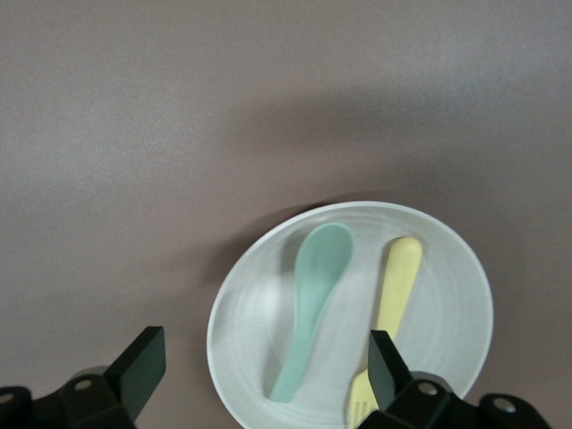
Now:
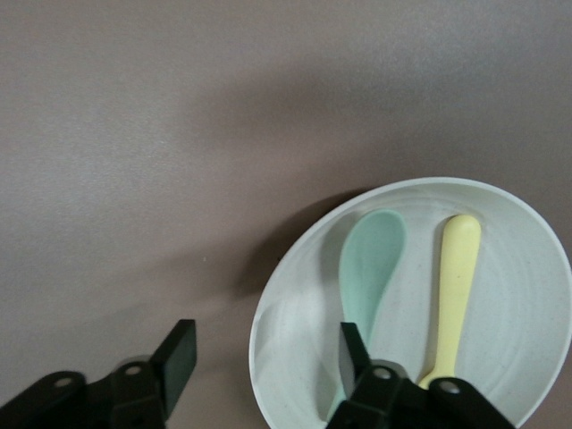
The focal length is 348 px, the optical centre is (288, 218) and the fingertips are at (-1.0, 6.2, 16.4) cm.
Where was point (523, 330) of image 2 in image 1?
[450, 344]
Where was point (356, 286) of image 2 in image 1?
[308, 285]
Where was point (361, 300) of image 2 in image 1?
[312, 298]
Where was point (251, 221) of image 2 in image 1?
[227, 216]
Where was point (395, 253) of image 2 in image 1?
[344, 262]
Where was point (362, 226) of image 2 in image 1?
[316, 235]
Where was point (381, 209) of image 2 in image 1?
[334, 222]
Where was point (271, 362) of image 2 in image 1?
[227, 340]
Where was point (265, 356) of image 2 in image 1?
[223, 334]
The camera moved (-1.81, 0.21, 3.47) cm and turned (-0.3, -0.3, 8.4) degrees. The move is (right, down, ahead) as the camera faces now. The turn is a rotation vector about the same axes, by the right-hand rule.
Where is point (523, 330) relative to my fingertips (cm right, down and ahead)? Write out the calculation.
In image 1: (450, 344)
Lens distortion: small
With the camera's turn undone = (450, 344) rotated by (0.3, 0.3, -8.4) degrees = (469, 317)
Disparity in x = 469 − 523 = -54 px
Pixels from centre = 469 − 288 = 181 px
Depth = (focal length × move right − pixels from centre × move ahead) / disparity = (348 × (-1.81) − 181 × 3.47) / (-54) = (-629.88 − 628.07) / (-54) = -1257.95 / (-54) = 23.3 cm
Right of the camera ≈ 15.9 cm
Down from the camera ≈ 7.6 cm
From the fingertips = (right, down, depth) − fingertips = (15.9, 7.6, 23.3) − (-1.0, 6.2, 16.4) = (16.9, 1.4, 6.9) cm
Is that point where the fingertips would close? no
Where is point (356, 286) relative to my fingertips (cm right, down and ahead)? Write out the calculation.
In image 1: (308, 285)
Lens distortion: small
With the camera's turn undone = (308, 285) rotated by (0.3, 0.3, -8.4) degrees = (319, 279)
Disparity in x = 319 − 356 = -37 px
Pixels from centre = 319 − 288 = 31 px
Depth = (focal length × move right − pixels from centre × move ahead) / disparity = (348 × (-1.81) − 31 × 3.47) / (-37) = (-629.88 − 107.57) / (-37) = -737.45 / (-37) = 19.9 cm
Right of the camera = (x − centre x) × depth / focal length = (356 − 288) × 19.9 / 348 = 3.9 cm
Down from the camera = (y − centre y) × depth / focal length = (286 − 218) × 19.9 / 348 = 3.9 cm
From the fingertips = (right, down, depth) − fingertips = (3.9, 3.9, 19.9) − (-1.0, 6.2, 16.4) = (4.9, -2.3, 3.5) cm
Is that point where the fingertips would close? no
